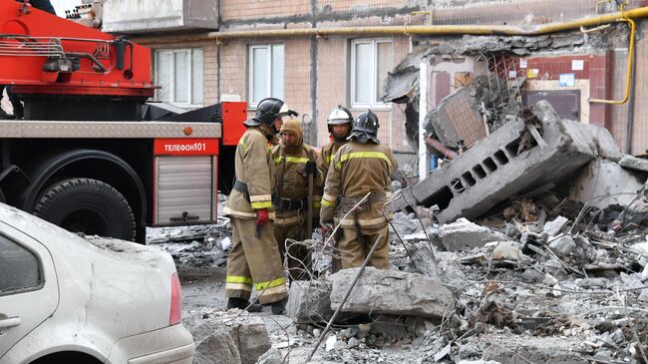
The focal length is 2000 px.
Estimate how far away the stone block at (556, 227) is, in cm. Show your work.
Edges: (565, 217), (547, 236)
True size ≈ 28.7 cm
Size in the image = √((565 - 547)² + (236 - 217)²) = 26 px
Depth = focal length × true size / size in the image = 2000 × 28.7 / 26 = 2207.7 cm
